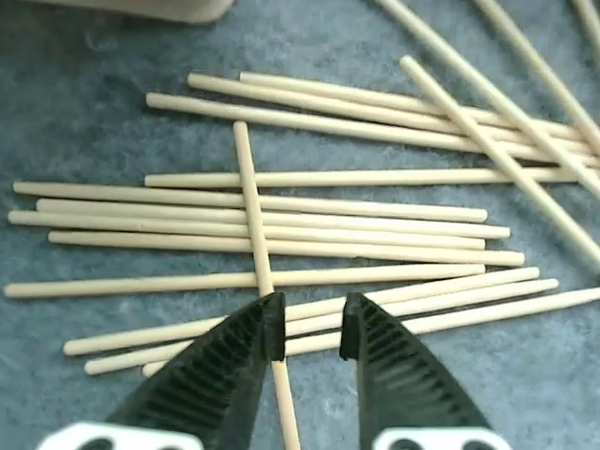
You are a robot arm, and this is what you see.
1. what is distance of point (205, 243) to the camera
Estimated at 176 millimetres.
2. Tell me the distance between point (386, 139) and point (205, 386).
My estimate is 128 millimetres.
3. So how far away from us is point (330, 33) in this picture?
191 millimetres from the camera.
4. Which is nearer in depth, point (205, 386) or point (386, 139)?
It's point (205, 386).
